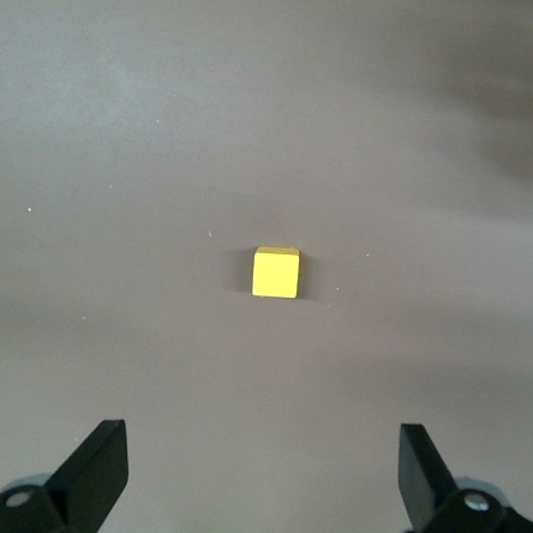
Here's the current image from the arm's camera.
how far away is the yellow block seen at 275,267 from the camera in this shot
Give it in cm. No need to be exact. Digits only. 51
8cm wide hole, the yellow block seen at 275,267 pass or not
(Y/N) Y
